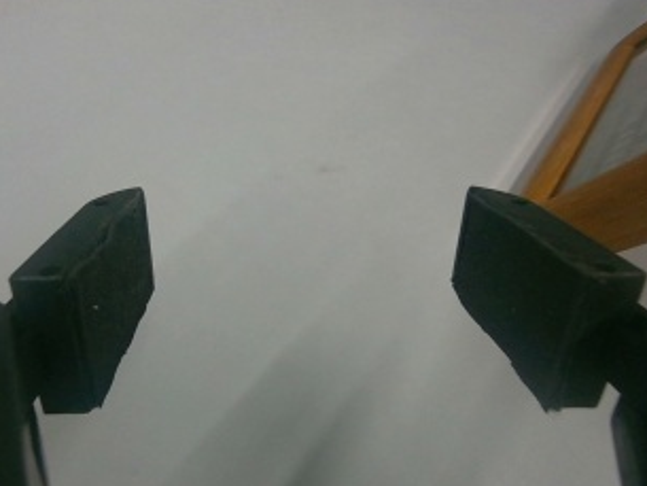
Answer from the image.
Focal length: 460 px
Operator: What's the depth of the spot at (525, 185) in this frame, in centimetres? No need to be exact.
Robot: 20 centimetres.
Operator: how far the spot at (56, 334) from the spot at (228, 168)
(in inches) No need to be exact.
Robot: 5 inches.
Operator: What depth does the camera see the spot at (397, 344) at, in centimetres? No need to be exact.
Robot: 15 centimetres.
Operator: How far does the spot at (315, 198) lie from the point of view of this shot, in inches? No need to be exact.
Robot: 7 inches.
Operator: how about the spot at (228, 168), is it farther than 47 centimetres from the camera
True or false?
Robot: False.
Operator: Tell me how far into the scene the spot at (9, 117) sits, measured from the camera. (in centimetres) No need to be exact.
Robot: 20 centimetres.
